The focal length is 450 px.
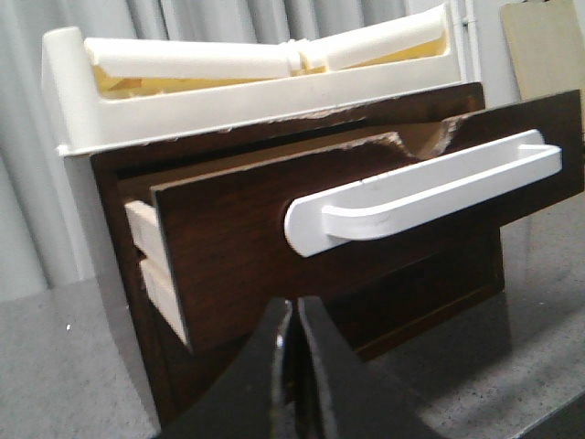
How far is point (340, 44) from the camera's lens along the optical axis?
1.140ft

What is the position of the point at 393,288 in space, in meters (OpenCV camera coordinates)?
(0.082, 0.071, 0.369)

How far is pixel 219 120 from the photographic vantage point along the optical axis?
301 mm

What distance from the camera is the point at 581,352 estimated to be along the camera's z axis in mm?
336

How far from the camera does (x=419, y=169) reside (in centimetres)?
24.9

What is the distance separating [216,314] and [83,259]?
0.651 meters

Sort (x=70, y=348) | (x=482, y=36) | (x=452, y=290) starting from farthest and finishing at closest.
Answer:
(x=482, y=36), (x=70, y=348), (x=452, y=290)

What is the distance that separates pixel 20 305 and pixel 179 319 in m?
0.623

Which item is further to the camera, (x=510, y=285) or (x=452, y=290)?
(x=510, y=285)

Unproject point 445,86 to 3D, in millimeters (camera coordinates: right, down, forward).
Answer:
(134, -101, 399)

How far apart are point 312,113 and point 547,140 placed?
16.4cm

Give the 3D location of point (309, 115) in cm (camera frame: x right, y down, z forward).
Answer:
(1.2, -6.2, 32.5)

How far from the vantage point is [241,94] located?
30.7cm

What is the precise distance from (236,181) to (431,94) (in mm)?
249

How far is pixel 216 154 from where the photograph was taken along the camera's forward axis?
299 millimetres

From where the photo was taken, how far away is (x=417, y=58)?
388 mm

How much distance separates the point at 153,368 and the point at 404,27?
1.061 ft

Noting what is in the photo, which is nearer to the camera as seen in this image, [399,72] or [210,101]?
[210,101]

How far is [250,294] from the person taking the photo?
21.0cm

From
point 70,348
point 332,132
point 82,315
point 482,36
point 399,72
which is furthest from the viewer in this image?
point 482,36

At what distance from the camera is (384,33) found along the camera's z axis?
0.366 m

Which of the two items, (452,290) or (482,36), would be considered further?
(482,36)

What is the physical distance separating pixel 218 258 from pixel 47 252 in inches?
26.37
